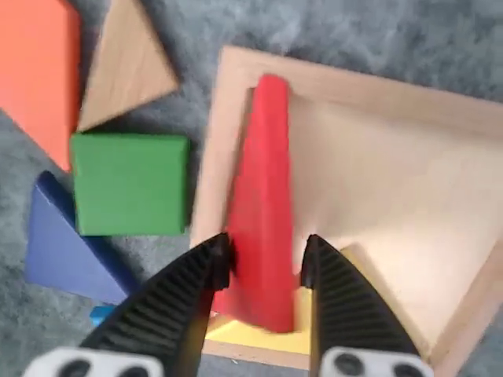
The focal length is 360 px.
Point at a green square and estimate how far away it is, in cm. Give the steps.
Position in the image: (130, 177)
Edge pixels: (75, 184), (185, 184)
Apparent span = 185 - 75 = 110 px
Physical span ≈ 3.6 cm
Depth = focal length · physical span / apparent span = 360 · 3.6 / 110 = 11.8 cm
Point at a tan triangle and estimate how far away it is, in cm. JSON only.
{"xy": [131, 72], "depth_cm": 10.7}
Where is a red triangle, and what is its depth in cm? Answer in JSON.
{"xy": [266, 239], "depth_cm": 9.8}
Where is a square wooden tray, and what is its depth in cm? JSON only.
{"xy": [397, 161], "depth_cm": 12.4}
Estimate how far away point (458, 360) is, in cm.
14.9
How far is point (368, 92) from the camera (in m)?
0.108
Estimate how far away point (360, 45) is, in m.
0.110
